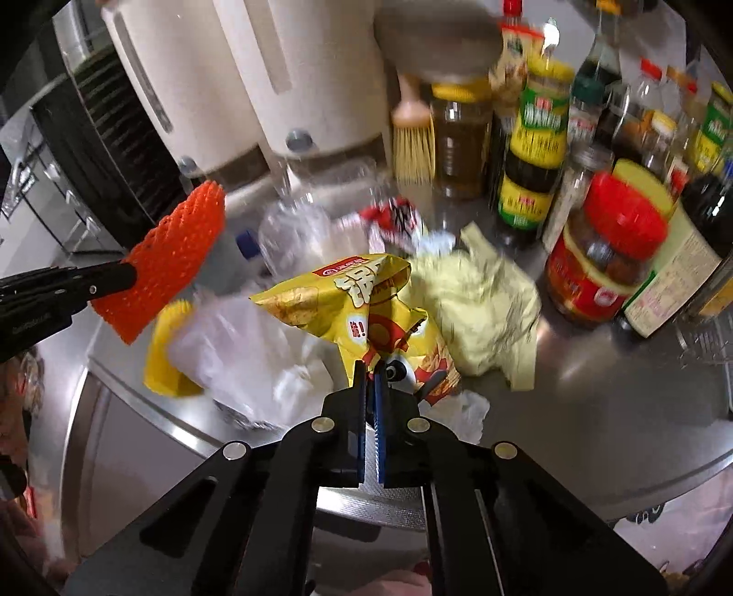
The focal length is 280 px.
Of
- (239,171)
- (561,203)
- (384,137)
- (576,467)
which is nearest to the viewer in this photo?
(576,467)

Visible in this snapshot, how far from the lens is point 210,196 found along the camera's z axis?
18.5cm

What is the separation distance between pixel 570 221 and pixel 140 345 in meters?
0.44

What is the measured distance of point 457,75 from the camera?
17.3 centimetres

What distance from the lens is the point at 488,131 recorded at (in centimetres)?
22.1

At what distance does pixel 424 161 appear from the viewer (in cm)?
29.6

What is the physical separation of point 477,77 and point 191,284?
1.203 feet

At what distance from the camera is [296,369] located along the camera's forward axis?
152 millimetres

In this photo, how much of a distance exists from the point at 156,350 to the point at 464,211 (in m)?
0.35

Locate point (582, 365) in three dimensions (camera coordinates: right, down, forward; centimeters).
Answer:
(17.8, 5.3, 17.9)

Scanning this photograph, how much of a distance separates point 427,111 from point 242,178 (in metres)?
0.26

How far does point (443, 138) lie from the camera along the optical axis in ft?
0.79

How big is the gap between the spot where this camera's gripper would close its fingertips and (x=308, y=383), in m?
0.04

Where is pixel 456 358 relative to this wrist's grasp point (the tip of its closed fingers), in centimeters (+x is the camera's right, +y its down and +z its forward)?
(5.6, 0.0, 4.2)

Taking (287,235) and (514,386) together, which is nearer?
(514,386)

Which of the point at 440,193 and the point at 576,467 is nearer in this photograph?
the point at 576,467

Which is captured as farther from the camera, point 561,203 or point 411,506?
point 561,203

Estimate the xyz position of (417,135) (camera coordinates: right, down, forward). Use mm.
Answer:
(57, -184, 272)

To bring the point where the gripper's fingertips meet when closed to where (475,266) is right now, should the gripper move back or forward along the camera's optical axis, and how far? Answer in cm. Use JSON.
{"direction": "forward", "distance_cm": 2.5}

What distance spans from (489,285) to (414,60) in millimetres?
207

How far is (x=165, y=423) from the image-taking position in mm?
200

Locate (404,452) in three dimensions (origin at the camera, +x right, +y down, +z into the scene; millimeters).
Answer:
(11, 42, 71)

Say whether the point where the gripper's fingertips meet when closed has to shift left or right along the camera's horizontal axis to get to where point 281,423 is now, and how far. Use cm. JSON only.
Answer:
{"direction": "left", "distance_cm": 4.8}

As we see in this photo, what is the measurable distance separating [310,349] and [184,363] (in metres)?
0.08

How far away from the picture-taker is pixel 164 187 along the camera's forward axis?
0.38 metres

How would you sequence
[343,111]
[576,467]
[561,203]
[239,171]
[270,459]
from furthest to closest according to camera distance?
[239,171] → [343,111] → [561,203] → [576,467] → [270,459]

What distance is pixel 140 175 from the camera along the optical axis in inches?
12.58
